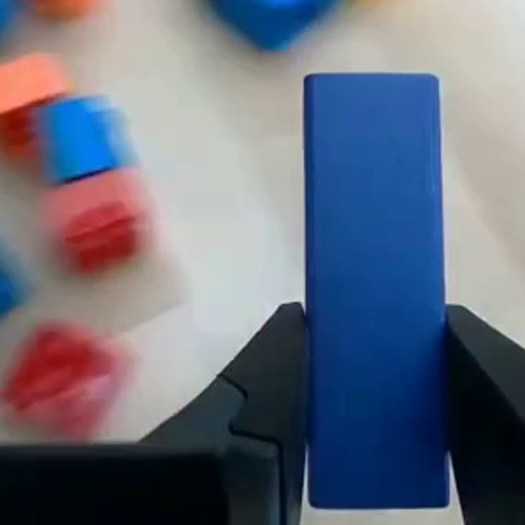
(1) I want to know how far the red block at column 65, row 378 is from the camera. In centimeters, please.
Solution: 18.4 cm
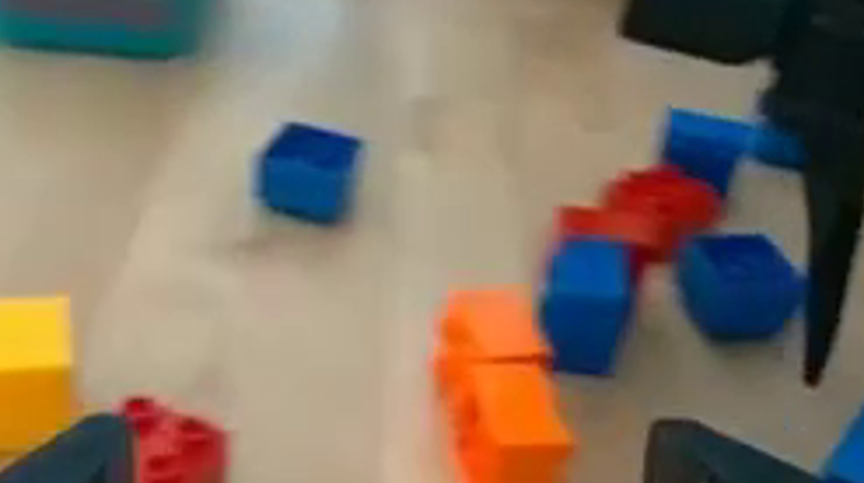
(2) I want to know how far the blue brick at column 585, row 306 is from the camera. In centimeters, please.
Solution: 35.0 cm
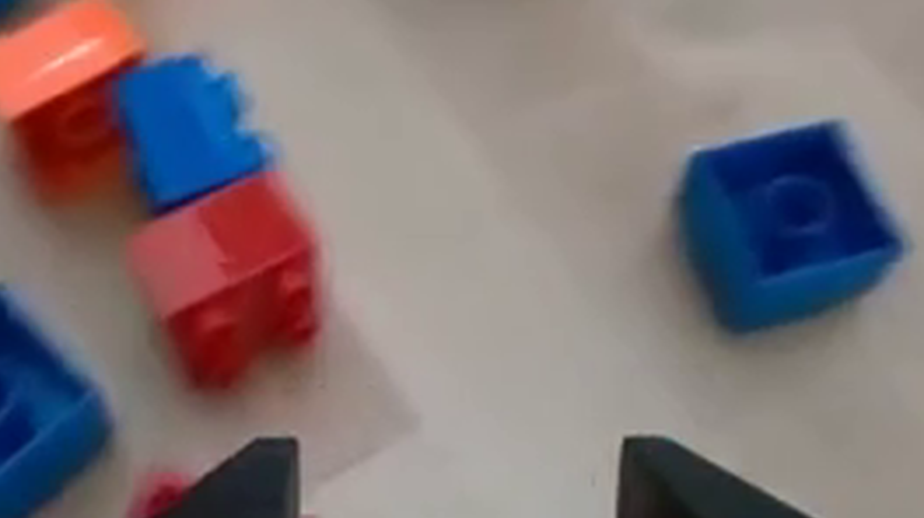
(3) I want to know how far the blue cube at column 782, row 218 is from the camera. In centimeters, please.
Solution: 22.6 cm
